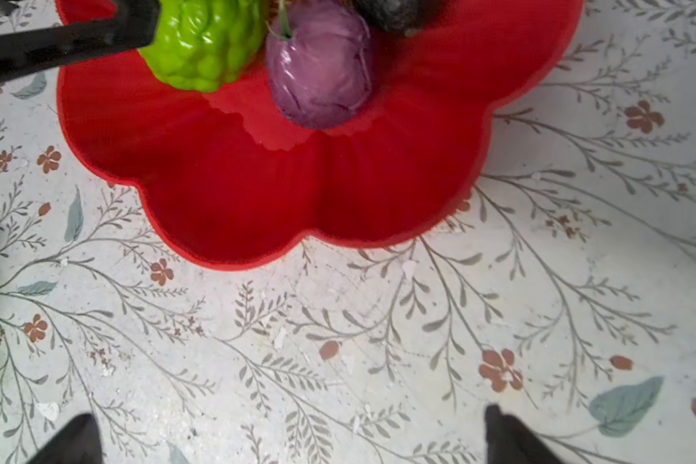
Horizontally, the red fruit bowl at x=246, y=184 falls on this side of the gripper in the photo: left
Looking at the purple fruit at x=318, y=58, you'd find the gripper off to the left in this shot.
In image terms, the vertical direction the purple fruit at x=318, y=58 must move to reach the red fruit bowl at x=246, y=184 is down.
